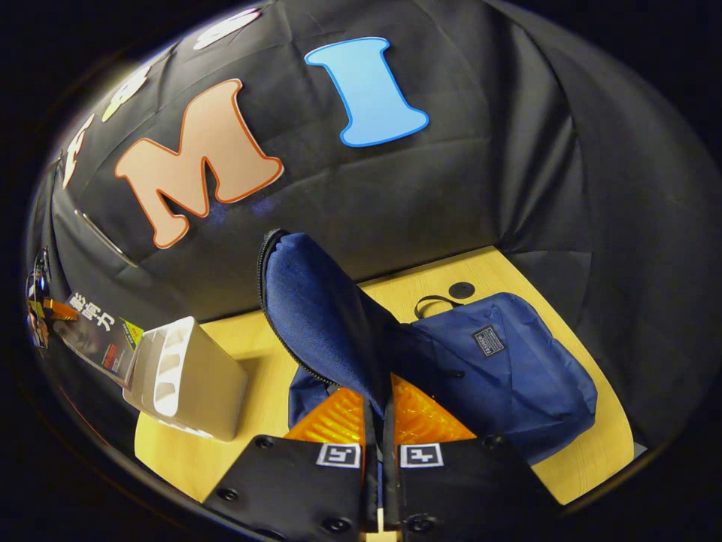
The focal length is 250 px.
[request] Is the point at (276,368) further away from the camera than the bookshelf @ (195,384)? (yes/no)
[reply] Yes
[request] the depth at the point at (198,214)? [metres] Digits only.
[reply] 0.402
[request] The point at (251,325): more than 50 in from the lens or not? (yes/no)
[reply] No
